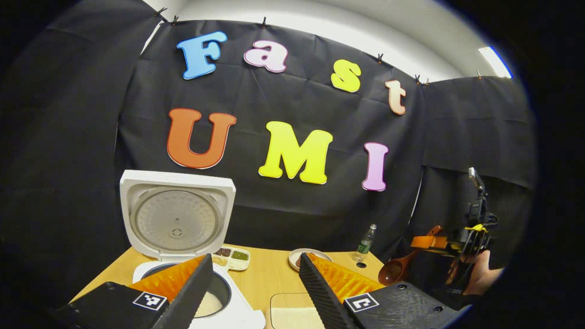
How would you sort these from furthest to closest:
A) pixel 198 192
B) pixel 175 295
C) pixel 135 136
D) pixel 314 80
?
pixel 314 80 > pixel 135 136 > pixel 198 192 > pixel 175 295

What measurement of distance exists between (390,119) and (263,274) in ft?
3.500

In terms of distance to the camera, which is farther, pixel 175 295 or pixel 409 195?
pixel 409 195

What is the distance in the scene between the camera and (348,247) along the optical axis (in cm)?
91.0

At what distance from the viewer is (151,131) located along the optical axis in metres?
0.641

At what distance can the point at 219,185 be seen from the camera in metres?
0.325

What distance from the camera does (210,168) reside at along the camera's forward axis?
0.740m

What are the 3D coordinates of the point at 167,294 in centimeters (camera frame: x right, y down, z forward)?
(-6.3, 7.8, 5.9)

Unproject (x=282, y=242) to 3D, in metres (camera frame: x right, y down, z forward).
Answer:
(-0.038, 0.434, 0.852)

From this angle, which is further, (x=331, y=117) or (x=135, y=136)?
(x=331, y=117)

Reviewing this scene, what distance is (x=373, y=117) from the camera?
941mm

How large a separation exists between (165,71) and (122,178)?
76.1 centimetres

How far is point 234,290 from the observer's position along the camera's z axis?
0.945ft

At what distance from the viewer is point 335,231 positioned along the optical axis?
93.1 centimetres

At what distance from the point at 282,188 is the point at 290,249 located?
37.5cm

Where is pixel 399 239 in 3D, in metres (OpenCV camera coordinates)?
(0.661, 0.485, 0.902)

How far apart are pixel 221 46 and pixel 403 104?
42.63 inches

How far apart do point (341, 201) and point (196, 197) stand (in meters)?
0.765

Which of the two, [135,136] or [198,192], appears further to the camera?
[135,136]

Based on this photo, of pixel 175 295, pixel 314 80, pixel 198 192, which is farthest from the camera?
pixel 314 80

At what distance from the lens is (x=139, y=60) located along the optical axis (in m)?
0.554

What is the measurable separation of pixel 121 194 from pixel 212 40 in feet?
3.069

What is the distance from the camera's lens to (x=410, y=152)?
94.4cm
